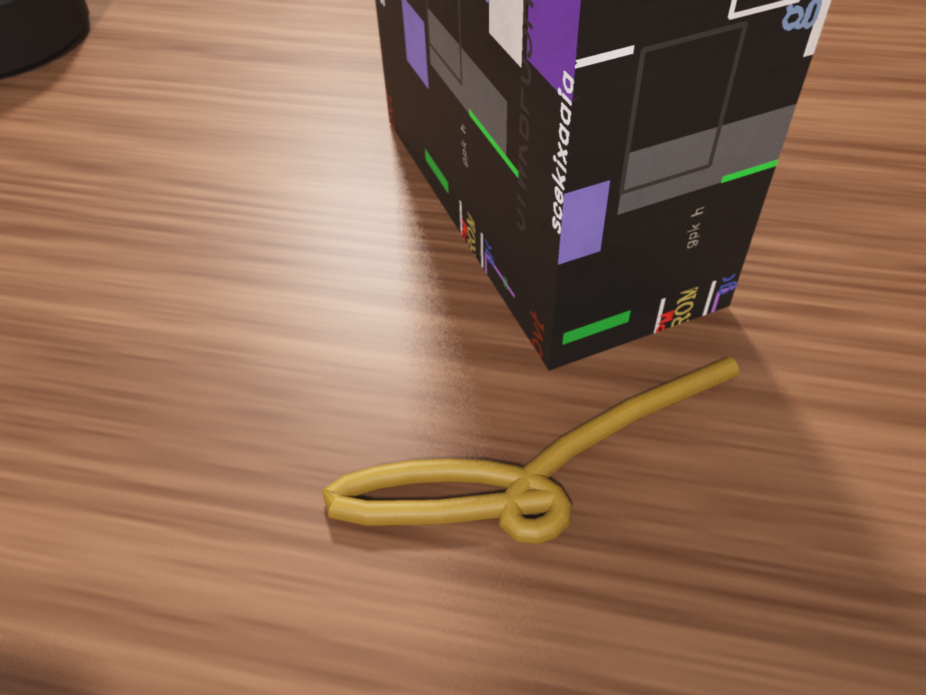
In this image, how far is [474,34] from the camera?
20.3 cm

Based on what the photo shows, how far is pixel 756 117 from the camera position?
0.190 metres

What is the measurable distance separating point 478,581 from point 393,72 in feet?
0.618

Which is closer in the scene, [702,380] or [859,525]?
[859,525]

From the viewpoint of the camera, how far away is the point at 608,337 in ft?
0.761

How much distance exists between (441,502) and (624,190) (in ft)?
0.294

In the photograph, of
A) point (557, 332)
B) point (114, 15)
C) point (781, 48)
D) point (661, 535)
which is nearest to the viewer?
point (781, 48)

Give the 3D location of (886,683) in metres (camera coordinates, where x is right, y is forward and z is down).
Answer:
(0.093, 0.173, 0.074)

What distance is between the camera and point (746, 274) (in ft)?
0.842

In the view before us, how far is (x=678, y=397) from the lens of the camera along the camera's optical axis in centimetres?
22.0

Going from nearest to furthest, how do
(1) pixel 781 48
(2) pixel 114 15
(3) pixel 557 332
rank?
(1) pixel 781 48 < (3) pixel 557 332 < (2) pixel 114 15

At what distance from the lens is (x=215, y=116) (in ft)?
1.069

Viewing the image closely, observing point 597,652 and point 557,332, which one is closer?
point 597,652

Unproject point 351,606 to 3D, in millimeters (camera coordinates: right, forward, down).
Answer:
(-27, 188, 62)

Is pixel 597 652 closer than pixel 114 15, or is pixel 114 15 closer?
pixel 597 652

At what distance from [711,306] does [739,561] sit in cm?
8.3

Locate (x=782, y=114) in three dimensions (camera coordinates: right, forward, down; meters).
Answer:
(0.079, 0.193, -0.057)

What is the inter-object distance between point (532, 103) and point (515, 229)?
44mm

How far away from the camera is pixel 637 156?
0.183 metres

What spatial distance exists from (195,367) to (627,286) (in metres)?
0.130

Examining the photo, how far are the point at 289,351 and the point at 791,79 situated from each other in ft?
0.512

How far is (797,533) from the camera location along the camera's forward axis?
196mm

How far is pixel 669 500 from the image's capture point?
20.4 centimetres
